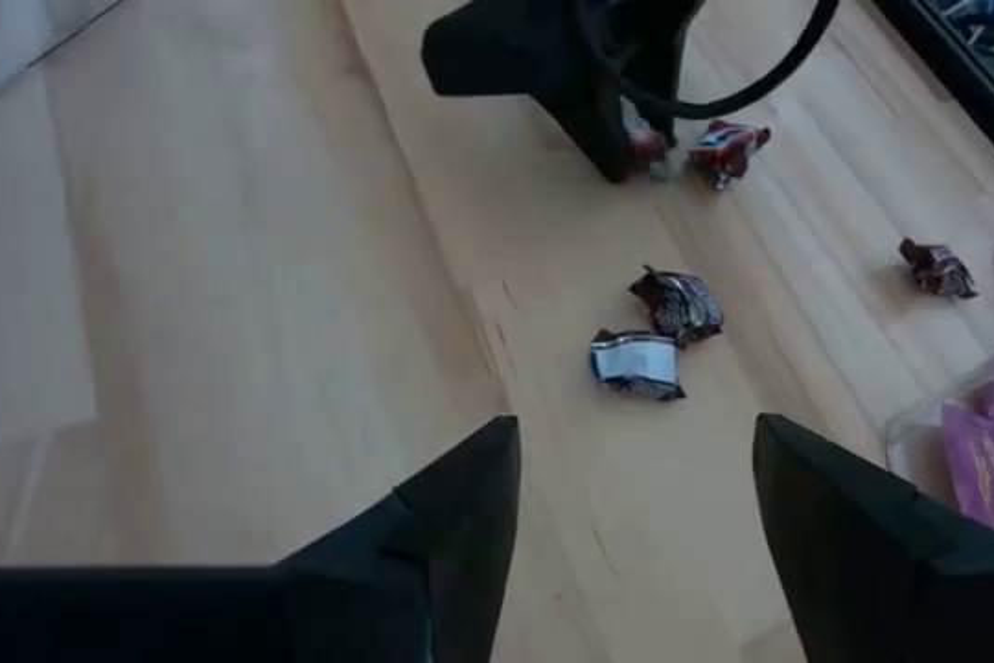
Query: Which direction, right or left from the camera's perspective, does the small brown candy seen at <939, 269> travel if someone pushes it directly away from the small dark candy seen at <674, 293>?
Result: right
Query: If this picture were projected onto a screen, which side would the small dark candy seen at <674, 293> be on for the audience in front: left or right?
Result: right
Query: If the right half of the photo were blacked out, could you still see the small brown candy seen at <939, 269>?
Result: no
